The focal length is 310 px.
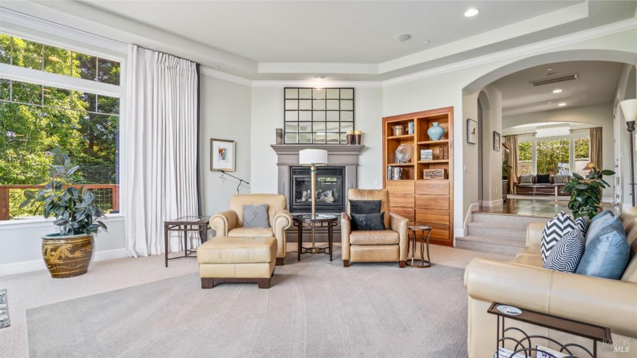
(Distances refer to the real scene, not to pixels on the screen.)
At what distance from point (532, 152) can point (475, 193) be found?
10.1m

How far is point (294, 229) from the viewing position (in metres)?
5.50

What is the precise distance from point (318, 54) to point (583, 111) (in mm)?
8626

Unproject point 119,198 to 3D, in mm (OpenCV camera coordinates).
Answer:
(-2839, 283, 4430)

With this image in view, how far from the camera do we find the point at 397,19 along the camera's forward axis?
3.95 m

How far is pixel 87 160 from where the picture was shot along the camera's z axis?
423 cm

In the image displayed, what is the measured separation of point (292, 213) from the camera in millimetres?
5715

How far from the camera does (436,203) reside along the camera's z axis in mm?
5254

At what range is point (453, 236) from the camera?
201 inches

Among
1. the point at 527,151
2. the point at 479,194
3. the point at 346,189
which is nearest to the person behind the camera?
the point at 346,189

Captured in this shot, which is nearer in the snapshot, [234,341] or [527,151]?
[234,341]

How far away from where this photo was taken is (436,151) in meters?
5.60

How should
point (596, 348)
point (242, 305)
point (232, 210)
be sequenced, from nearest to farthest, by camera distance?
1. point (596, 348)
2. point (242, 305)
3. point (232, 210)

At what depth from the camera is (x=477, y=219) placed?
5.36 m

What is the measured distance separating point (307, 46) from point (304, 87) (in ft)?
3.75

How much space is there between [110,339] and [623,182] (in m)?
8.24

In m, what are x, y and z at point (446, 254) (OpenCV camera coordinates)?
(1.88, 1.10, 4.56)

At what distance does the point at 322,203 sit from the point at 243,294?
309 centimetres

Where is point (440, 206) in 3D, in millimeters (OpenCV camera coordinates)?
(2044, 468, 5219)

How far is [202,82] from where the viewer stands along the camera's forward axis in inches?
208

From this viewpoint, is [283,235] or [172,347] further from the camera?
[283,235]

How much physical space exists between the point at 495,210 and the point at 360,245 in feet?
11.9

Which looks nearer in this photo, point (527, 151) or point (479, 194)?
point (479, 194)
